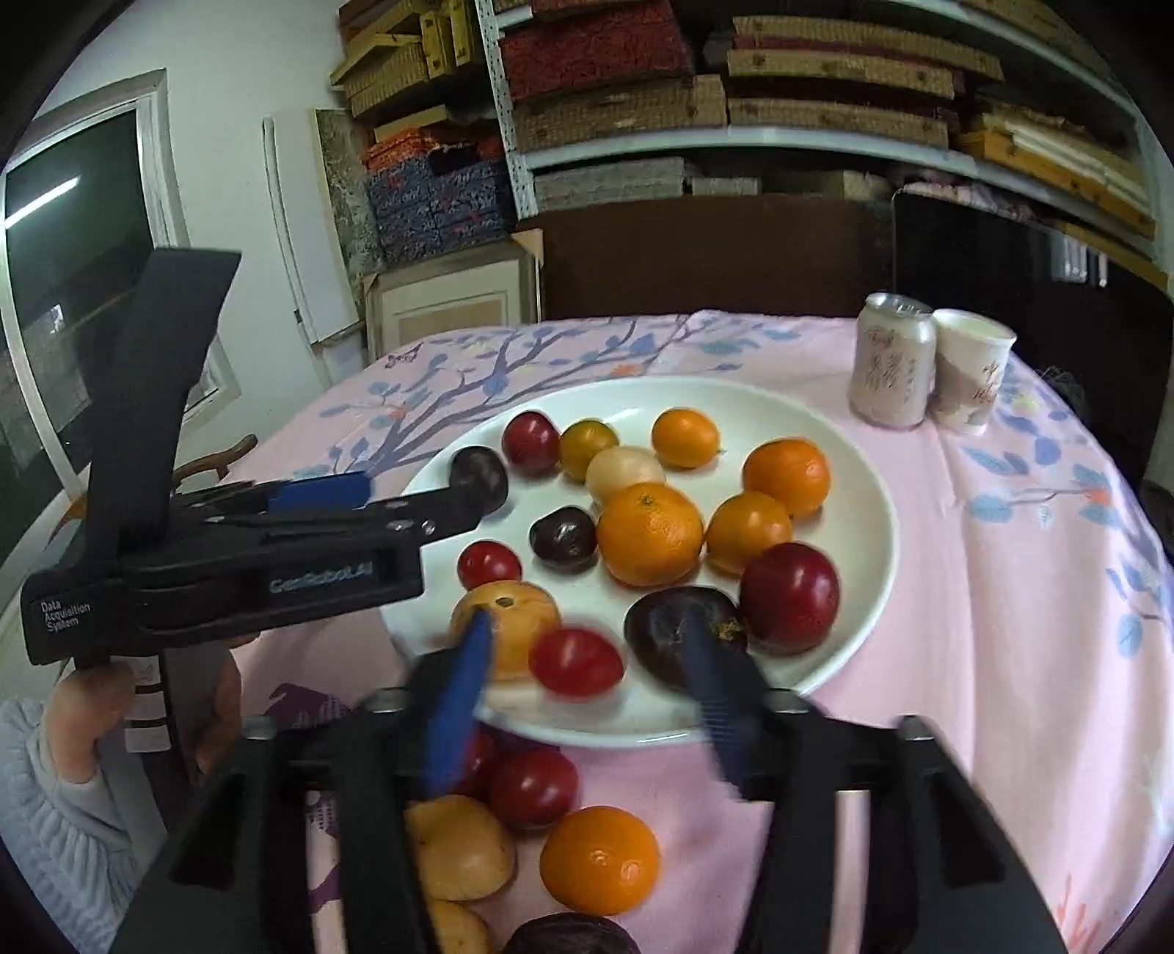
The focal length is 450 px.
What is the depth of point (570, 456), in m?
0.260
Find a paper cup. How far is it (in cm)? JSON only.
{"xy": [968, 370], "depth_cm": 23.1}
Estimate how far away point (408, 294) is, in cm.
120.4
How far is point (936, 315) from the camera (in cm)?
24.9
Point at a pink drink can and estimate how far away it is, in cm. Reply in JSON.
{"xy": [891, 360], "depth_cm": 25.4}
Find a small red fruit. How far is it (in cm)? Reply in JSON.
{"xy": [577, 660], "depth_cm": 14.9}
